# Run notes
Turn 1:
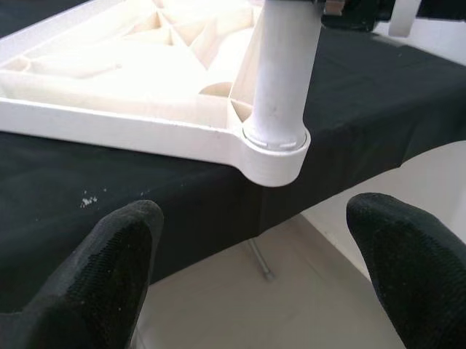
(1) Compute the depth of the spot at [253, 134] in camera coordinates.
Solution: about 23.3 centimetres
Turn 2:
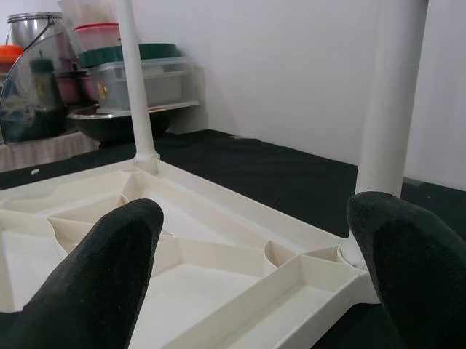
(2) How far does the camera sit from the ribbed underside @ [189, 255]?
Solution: about 32.1 centimetres
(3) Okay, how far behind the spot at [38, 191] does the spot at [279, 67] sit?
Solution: about 28.4 centimetres
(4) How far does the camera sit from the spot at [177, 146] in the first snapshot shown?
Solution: about 25.0 centimetres
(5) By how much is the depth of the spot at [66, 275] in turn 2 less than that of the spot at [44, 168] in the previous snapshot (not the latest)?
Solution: 17.8 centimetres
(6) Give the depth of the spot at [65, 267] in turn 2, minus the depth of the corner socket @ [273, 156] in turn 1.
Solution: -16.2 centimetres
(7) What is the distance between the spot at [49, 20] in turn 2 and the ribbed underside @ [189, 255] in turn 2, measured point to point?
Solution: about 155.3 centimetres
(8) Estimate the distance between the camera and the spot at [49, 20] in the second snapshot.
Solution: about 136.8 centimetres
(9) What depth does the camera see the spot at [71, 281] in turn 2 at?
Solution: about 6.0 centimetres
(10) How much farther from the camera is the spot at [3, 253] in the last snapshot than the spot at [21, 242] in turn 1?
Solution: 14.9 centimetres
